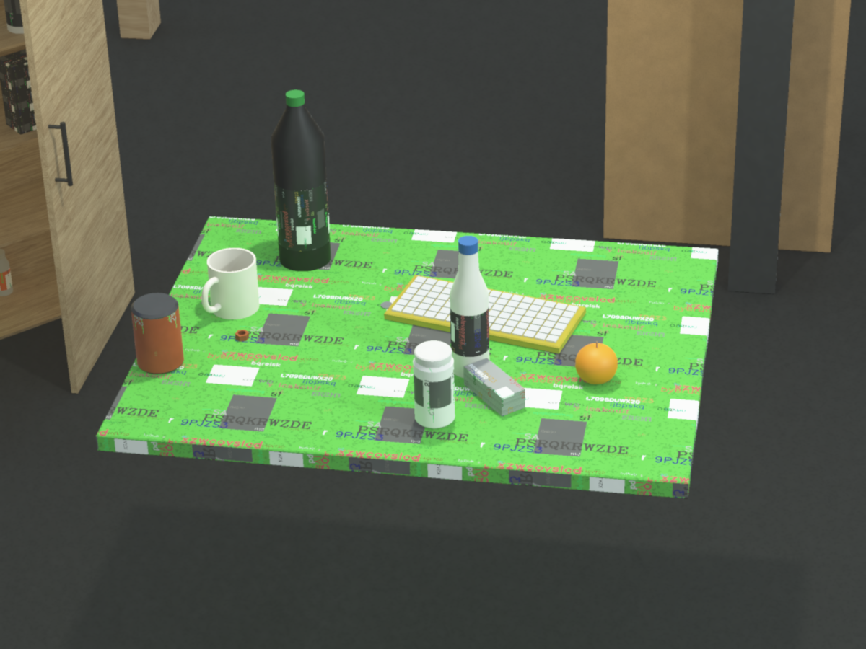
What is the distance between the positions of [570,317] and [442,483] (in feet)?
3.06

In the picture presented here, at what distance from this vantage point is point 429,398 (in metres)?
3.34

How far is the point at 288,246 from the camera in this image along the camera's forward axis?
3.76m

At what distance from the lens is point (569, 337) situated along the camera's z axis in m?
3.58

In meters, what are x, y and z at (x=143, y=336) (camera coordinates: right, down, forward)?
(-0.449, 0.019, 3.483)

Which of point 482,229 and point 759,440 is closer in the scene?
point 759,440

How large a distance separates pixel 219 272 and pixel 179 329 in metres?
0.15

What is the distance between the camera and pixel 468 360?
347.2cm

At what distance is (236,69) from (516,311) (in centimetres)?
263.6

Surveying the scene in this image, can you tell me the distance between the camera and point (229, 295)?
11.909 feet

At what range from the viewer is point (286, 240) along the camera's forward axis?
3757 millimetres

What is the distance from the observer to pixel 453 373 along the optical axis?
3.35m

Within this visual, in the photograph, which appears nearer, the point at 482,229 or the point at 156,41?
the point at 482,229

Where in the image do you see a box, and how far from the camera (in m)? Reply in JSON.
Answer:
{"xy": [494, 386], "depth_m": 3.406}

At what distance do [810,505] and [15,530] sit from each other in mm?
1547

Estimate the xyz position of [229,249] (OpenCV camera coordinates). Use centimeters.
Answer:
(-33.4, -12.4, 367.1)

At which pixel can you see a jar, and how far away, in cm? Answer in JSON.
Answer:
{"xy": [434, 384], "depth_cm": 332.6}

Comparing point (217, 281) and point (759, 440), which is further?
point (759, 440)

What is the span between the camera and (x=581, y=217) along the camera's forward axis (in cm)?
534.7
